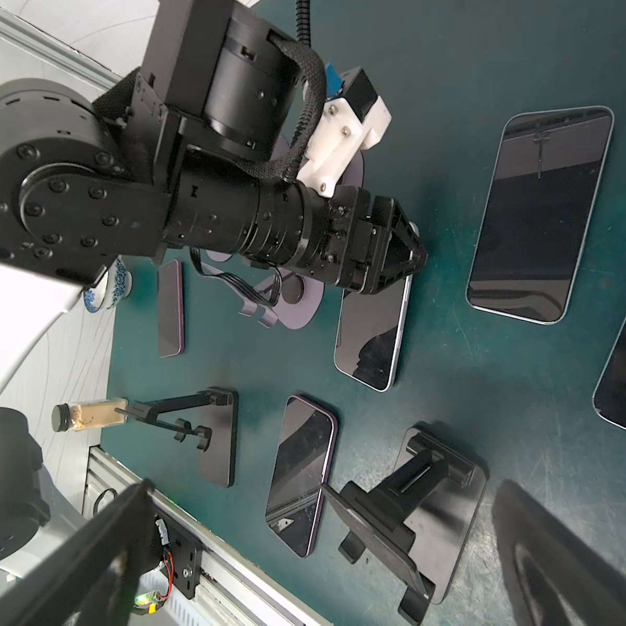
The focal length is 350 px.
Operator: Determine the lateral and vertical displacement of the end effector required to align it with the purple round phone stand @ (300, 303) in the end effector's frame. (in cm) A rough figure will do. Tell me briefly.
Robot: Shift 2 centimetres to the left and 10 centimetres down.
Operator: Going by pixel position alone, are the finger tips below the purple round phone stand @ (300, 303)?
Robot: Yes.
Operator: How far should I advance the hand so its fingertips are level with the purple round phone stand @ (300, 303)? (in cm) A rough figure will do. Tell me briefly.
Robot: The purple round phone stand @ (300, 303) is 31 centimetres ahead.
